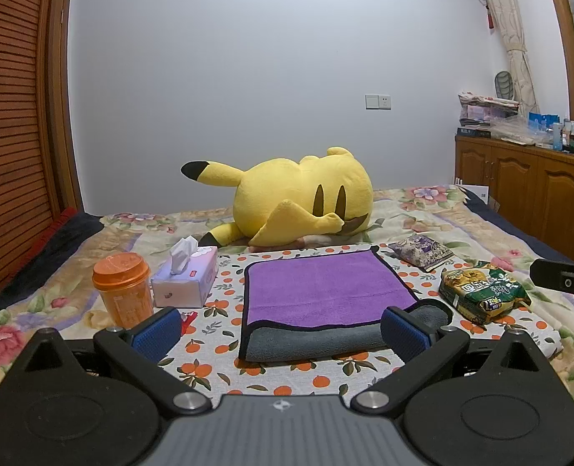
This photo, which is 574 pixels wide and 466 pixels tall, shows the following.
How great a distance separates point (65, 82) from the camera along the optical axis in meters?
1.450

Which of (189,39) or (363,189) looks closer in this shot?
(363,189)

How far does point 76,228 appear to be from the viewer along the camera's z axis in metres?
0.803

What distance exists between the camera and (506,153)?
138.1 cm

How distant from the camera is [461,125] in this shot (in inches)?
72.45

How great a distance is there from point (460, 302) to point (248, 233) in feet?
1.868

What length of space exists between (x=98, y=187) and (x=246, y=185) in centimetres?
151.2

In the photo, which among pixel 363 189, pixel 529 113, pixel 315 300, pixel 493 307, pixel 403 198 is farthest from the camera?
pixel 529 113

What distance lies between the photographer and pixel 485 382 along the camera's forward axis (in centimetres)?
5.8

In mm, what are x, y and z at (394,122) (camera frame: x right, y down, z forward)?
(695, -716, 1830)

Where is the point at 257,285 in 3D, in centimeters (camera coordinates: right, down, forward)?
(-5.5, 9.9, 58.0)

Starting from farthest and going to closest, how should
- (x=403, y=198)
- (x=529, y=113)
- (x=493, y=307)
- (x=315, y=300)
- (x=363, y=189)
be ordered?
(x=529, y=113), (x=403, y=198), (x=363, y=189), (x=315, y=300), (x=493, y=307)

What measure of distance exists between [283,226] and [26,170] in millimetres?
782

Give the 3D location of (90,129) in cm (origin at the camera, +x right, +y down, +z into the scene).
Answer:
(-127.7, -68.0, 164.7)

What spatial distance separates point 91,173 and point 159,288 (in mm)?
1715

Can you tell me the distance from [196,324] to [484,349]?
1.490 feet

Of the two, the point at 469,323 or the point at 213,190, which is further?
the point at 213,190

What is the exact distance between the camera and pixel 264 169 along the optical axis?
825 mm

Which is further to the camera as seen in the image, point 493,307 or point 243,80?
point 243,80

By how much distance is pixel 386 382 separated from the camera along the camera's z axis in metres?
0.066

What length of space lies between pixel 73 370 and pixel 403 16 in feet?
7.509

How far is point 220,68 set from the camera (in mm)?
1635

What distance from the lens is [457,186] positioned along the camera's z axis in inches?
46.08
